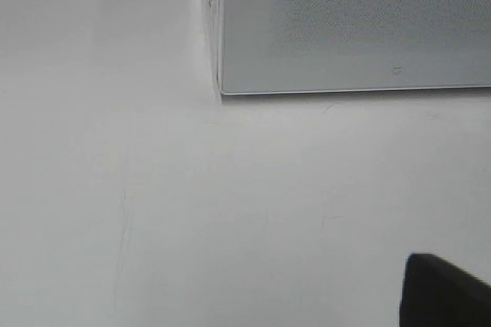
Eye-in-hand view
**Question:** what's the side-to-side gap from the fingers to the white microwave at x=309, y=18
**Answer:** 4.0 inches to the right

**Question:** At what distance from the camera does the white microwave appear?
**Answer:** 17.8 inches

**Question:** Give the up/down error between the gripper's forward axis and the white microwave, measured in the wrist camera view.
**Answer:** 1.5 inches up

